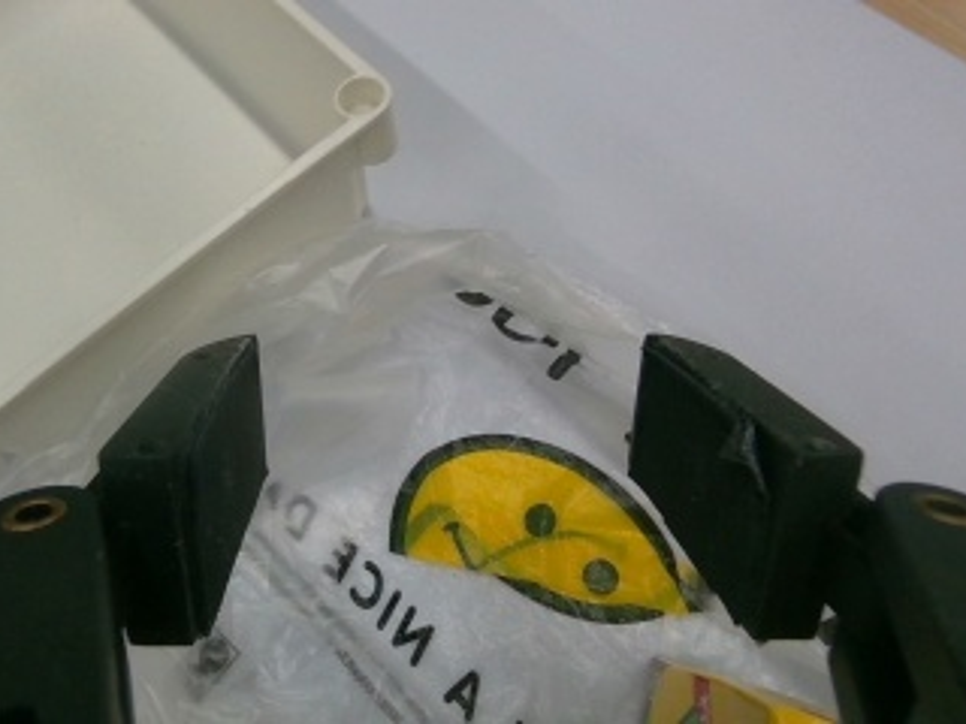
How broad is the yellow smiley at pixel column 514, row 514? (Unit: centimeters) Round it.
approx. 5 cm
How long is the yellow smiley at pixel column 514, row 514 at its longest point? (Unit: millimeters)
approx. 97 mm
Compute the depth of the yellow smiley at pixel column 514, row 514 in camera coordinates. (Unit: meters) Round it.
approx. 0.24 m
